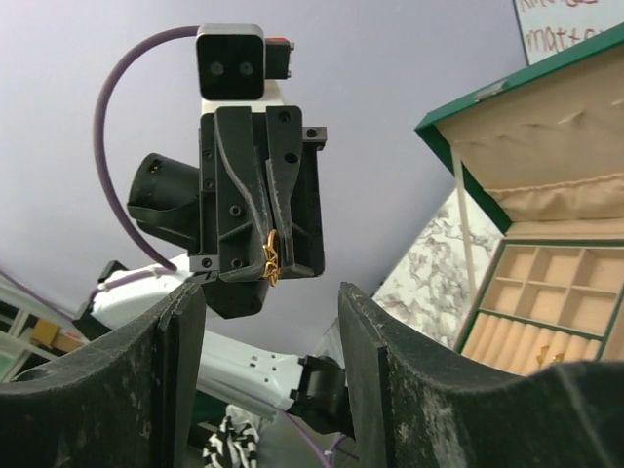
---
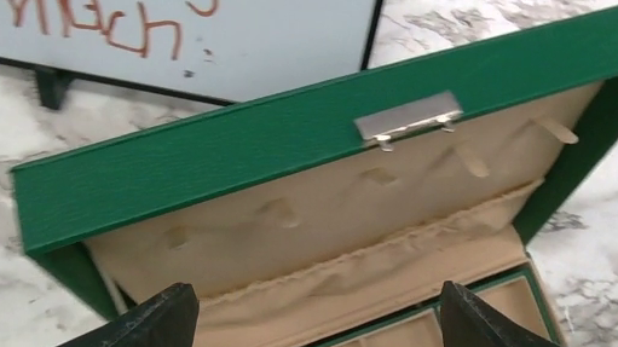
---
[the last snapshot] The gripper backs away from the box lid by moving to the left.
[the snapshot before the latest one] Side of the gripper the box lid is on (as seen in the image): right
